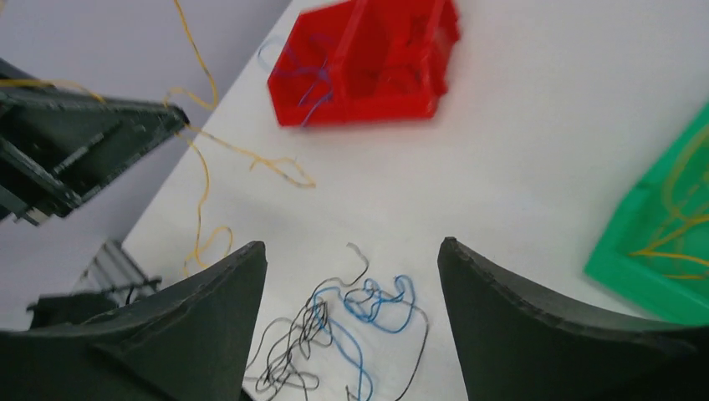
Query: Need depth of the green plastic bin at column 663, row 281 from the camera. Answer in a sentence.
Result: The depth is 232 mm.
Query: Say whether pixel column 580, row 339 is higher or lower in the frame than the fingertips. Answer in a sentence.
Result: In the frame, pixel column 580, row 339 appears lower than the fingertips.
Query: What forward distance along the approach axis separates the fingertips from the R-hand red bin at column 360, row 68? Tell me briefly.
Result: Roughly 357 mm.
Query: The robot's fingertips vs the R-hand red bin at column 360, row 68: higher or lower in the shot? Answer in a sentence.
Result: In the shot, the robot's fingertips appear lower than the R-hand red bin at column 360, row 68.
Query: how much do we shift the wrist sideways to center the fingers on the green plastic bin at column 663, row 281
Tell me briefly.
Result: Looks like 201 mm to the right.
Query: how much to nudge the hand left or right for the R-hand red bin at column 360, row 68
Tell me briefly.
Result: 9 mm to the right, roughly.
